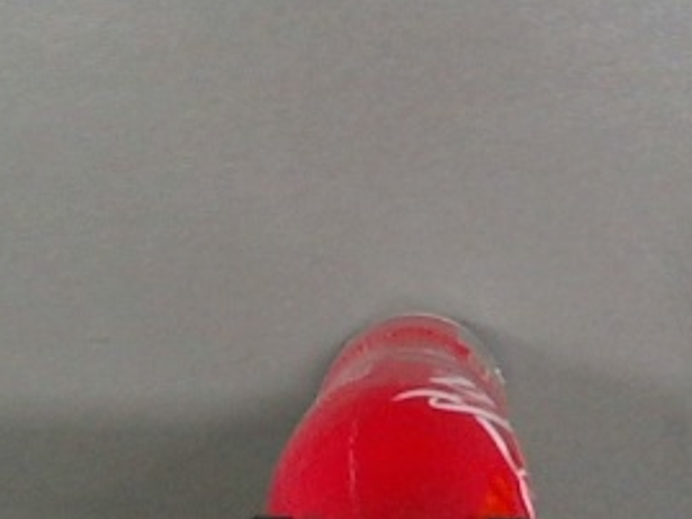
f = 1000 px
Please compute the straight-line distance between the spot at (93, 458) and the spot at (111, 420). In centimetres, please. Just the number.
1.4
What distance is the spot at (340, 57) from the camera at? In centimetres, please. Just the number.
30.3
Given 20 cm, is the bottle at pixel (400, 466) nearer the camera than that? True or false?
true
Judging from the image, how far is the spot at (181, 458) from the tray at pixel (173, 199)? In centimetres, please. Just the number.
not in frame
